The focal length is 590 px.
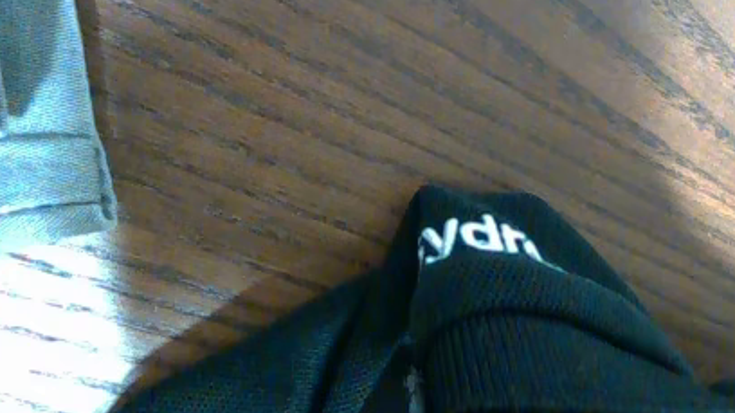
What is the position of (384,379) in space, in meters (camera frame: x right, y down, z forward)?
(0.003, 0.023, 0.080)

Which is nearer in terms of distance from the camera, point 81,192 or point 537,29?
point 81,192

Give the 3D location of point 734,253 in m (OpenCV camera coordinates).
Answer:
(0.093, 0.012, 0.139)

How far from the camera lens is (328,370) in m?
0.107

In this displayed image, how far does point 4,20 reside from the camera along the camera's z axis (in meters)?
0.085

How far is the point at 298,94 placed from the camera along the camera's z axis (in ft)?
0.342

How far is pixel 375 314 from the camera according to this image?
107 mm

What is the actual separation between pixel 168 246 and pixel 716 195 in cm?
12.2

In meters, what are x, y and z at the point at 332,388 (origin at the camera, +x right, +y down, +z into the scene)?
(-0.006, 0.031, 0.105)

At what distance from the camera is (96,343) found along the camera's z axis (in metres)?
0.106

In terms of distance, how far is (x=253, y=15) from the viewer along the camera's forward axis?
99 mm

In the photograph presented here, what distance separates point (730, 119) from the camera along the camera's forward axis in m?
0.130

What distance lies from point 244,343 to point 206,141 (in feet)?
0.122

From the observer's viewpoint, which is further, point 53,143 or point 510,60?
point 510,60

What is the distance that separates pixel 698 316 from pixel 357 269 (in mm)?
90

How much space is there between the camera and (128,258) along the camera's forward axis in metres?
0.104

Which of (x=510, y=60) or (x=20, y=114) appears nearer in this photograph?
(x=20, y=114)

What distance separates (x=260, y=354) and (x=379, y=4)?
2.58 inches

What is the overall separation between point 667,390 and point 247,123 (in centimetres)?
8.5

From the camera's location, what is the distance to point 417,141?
0.366 feet

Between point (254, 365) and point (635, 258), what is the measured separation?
0.087 m
